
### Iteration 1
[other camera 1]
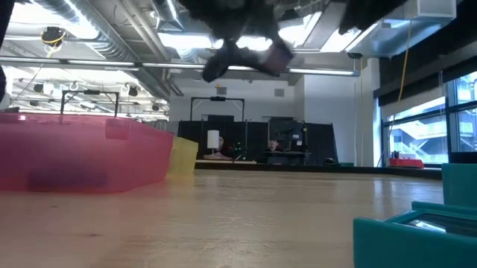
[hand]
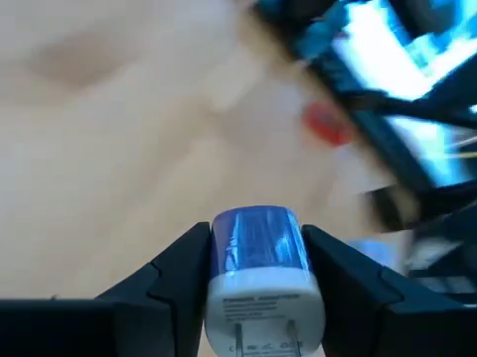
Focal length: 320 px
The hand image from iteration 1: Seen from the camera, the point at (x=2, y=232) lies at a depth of 0.195 m.

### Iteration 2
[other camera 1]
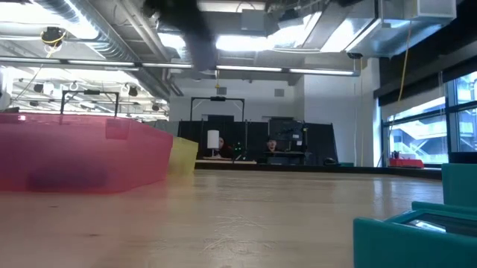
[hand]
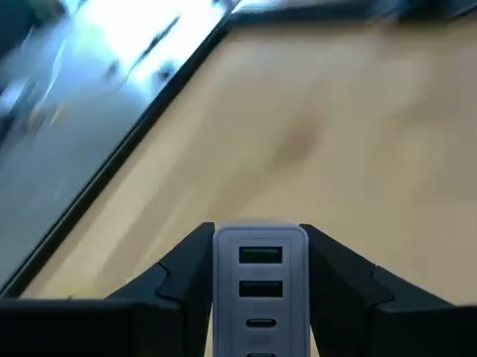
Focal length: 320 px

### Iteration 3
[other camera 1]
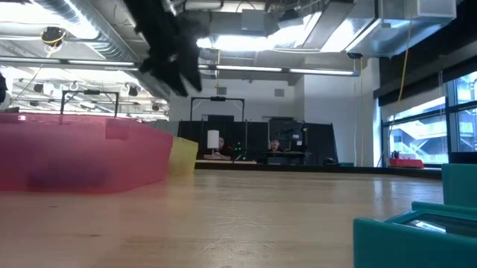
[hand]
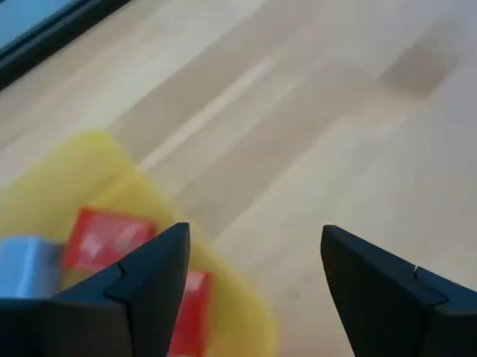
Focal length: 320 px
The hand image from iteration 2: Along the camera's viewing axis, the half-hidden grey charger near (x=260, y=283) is 0.093 m out.
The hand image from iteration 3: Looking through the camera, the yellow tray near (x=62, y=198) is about 0.262 m away.
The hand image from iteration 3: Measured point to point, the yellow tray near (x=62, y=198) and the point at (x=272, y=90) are 0.210 m apart.
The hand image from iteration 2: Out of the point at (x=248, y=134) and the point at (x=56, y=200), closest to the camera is the point at (x=248, y=134).
